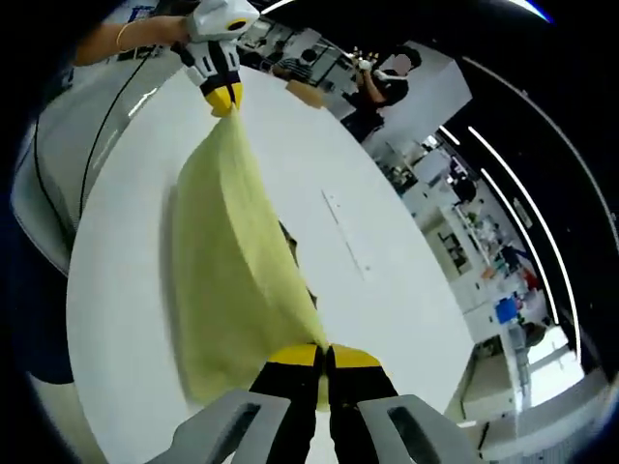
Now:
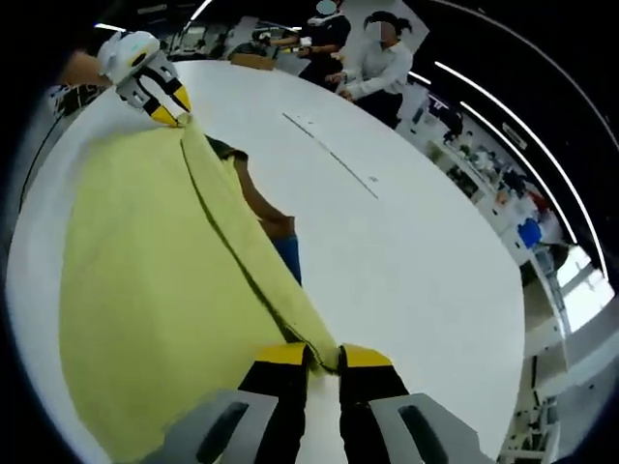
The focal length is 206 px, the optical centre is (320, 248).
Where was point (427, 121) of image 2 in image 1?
[442, 189]
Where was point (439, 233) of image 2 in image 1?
[401, 312]
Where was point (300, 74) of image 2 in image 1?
[342, 120]
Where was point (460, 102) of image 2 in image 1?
[481, 169]
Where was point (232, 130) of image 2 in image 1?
[286, 209]
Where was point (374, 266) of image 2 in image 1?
[351, 329]
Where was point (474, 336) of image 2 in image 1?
[401, 381]
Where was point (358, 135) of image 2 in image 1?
[371, 218]
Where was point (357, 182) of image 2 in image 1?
[357, 270]
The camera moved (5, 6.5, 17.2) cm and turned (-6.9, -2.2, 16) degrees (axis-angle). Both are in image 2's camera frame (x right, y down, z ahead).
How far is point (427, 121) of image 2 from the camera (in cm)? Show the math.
Same point in image 1: (442, 189)
Lens distortion: too large to triangulate
Depth by eye ≈ 164.9 cm
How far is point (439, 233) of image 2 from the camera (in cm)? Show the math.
Same point in image 1: (401, 312)
Lens distortion: too large to triangulate
Depth by eye ≈ 30.9 cm
